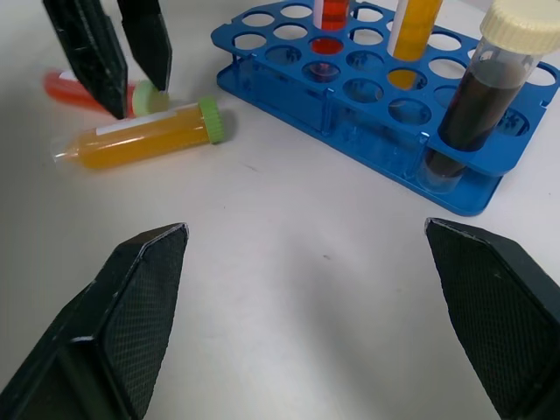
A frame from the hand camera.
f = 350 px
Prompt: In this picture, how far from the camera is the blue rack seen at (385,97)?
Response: ~0.235m

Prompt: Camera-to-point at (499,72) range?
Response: ~0.169m

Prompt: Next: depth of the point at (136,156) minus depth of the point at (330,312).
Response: ~0.058m

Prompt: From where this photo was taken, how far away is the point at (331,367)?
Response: ~0.175m

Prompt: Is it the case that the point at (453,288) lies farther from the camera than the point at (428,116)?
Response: no

